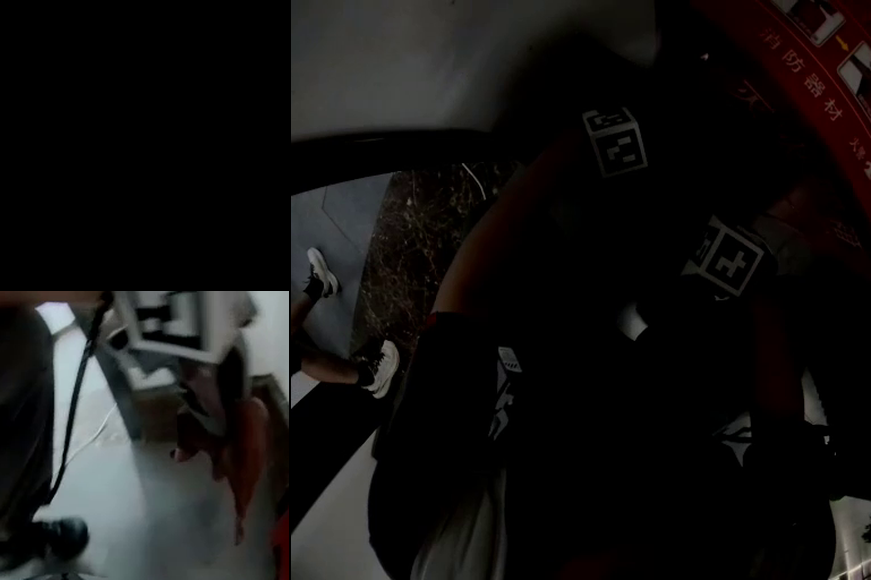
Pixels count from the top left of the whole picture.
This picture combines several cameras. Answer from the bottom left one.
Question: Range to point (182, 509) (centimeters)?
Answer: 38.3 cm.

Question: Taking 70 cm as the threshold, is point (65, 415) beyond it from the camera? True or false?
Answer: True.

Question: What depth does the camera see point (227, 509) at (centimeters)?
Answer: 36.7 cm.

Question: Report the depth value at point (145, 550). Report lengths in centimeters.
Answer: 32.9 cm.

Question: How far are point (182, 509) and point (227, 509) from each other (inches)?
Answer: 3.6 in.

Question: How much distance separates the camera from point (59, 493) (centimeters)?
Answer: 47.3 cm.

